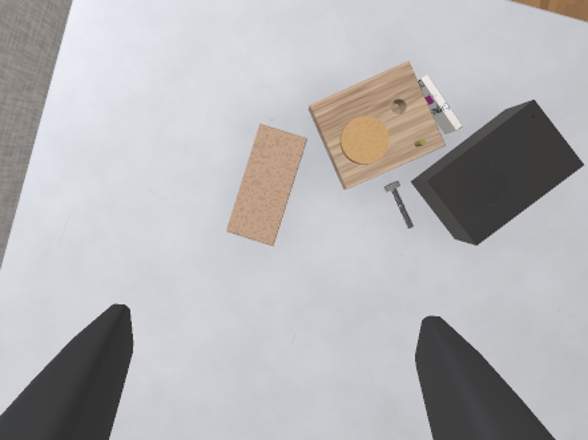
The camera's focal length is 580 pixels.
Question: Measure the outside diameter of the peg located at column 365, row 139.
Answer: ~4 cm.

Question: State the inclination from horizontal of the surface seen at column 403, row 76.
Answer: ~0°.

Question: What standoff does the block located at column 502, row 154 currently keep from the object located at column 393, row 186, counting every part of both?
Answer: ~1 cm.

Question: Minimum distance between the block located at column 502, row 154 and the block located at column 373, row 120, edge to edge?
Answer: ~1 cm.

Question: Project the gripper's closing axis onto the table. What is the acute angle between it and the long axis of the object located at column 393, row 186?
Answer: ~63°.

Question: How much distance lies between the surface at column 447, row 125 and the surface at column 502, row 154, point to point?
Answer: ~6 cm.

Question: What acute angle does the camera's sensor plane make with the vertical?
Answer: ~87°.

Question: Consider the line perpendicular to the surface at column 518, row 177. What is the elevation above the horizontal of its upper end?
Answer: ~90°.

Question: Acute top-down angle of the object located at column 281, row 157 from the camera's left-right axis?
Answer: ~72°.

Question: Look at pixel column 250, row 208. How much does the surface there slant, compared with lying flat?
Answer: ~0°.

